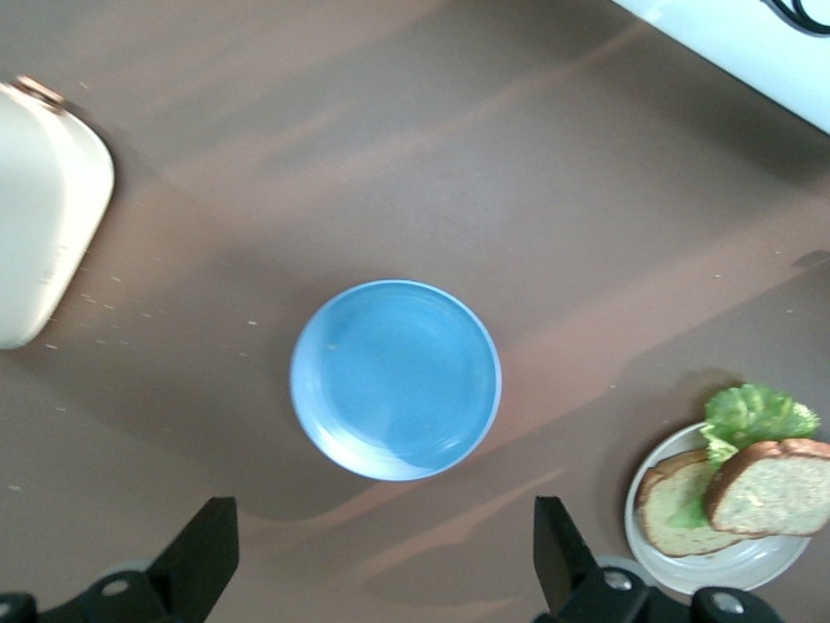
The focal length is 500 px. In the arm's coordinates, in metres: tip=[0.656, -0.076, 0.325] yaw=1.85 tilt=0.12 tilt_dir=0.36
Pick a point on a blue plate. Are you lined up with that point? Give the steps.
Blue plate: at (396, 370)
Where the gripper would land: (405, 312)
Offset right in the picture ≈ -0.010 m
Offset up in the picture ≈ -0.058 m
Picture right, in the arm's axes = (cos(yaw), sin(yaw)) = (cos(1.85), sin(1.85)) = (-0.276, 0.961)
Picture up, in the arm's axes = (-sin(yaw), cos(yaw)) = (-0.961, -0.276)
Move = offset right · picture right + offset up · picture up = -0.010 · (-0.276, 0.961) + (-0.058) · (-0.961, -0.276) = (0.058, 0.006) m
Goal = tip + move = (0.656, -0.076) + (0.058, 0.006) = (0.714, -0.070) m
Length of the move = √(0.058² + 0.006²) = 0.058 m
Lined up (within 0.02 m)? 0.058 ≥ 0.02, so no
